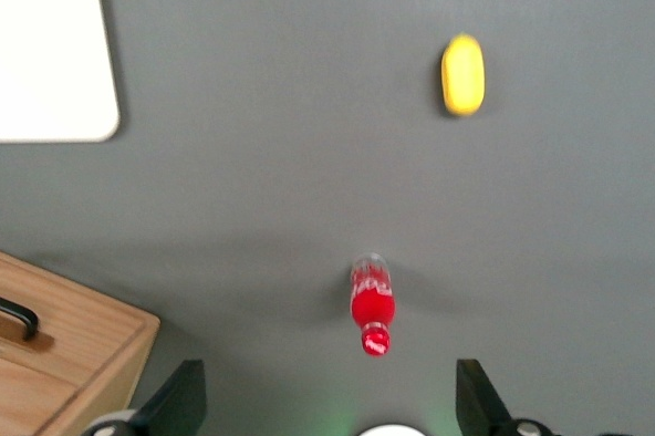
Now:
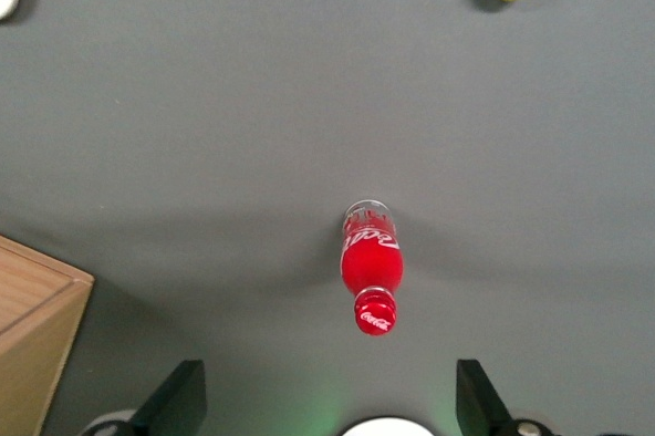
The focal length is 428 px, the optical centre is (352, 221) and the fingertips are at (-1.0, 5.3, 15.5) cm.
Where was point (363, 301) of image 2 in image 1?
[366, 333]
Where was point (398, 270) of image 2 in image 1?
[391, 309]
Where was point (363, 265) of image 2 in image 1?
[366, 306]
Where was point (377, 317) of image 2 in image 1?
[376, 343]
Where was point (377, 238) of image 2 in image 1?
[376, 285]
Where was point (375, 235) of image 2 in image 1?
[374, 283]
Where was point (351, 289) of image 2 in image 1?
[358, 323]
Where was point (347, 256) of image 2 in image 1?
[354, 298]
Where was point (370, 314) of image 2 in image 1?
[371, 342]
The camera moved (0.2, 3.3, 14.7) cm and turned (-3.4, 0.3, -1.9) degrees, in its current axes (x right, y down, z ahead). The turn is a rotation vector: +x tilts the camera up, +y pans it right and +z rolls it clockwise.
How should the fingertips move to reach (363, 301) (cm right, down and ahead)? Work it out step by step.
In image 1: (366, 333)
Lens distortion: small
With the camera's turn undone = (366, 333) rotated by (3.4, -0.3, 1.9) degrees = (360, 307)
Disparity in y = 307 − 301 = 6 px, too small to triangulate
Estimated depth ≈ 28.3 cm
Right of the camera = (x − centre x) × depth / focal length = (363 − 352) × 28.3 / 428 = 0.7 cm
Down from the camera = (y − centre y) × depth / focal length = (301 − 221) × 28.3 / 428 = 5.3 cm
Offset = (right, down, depth) − fingertips = (0.7, 5.3, 28.3) − (-1.0, 5.3, 15.5) = (1.7, 0.0, 12.8) cm
Would the fingertips close on that exact spot? no
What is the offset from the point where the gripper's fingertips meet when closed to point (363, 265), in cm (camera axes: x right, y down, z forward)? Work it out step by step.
In image 1: (366, 306)
Lens distortion: small, but the shift is too small to rely on once the turn is undone
Estimated depth ≈ 32.5 cm
Right of the camera = (x − centre x) × depth / focal length = (363 − 352) × 32.5 / 428 = 0.8 cm
Down from the camera = (y − centre y) × depth / focal length = (265 − 221) × 32.5 / 428 = 3.3 cm
Offset = (right, down, depth) − fingertips = (0.8, 3.3, 32.5) − (-1.0, 5.3, 15.5) = (1.8, -2.0, 17.0) cm
Would the fingertips close on that exact spot? no
